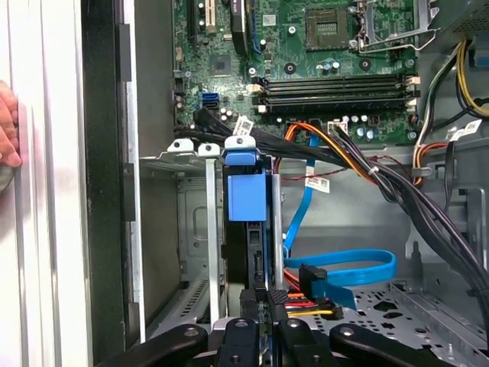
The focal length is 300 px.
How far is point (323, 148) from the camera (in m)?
0.26
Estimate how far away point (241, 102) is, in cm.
31.1
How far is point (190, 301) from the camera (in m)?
0.25
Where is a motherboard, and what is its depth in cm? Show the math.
Position in the image: (277, 63)
Endpoints: (174, 72), (416, 72)
Span in the image = 416 - 174 = 242 px
Physical span ≈ 24.4 cm
Depth = focal length × physical span / span in the image = 300 × 24.4 / 242 = 30.2 cm
